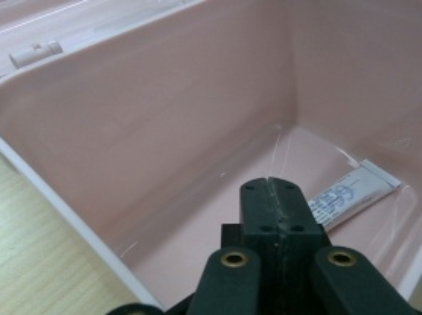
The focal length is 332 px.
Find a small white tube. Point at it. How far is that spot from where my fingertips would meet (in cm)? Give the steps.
Where the fingertips would meet: pixel (268, 204), depth ≈ 11.4 cm
Small white tube: pixel (352, 196), depth ≈ 25.0 cm
Forward = object depth - fingertip depth = 25.0 - 11.4 = 13.6 cm
Right of the fingertips ≈ 7.5 cm
Down from the fingertips ≈ 0.3 cm
Straight-line distance = √(forward² + right² + down²) = √(13.6² + 7.5² + 0.3²) = 15.5 cm
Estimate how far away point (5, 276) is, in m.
0.21
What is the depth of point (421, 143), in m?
0.24
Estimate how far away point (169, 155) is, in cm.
23.4
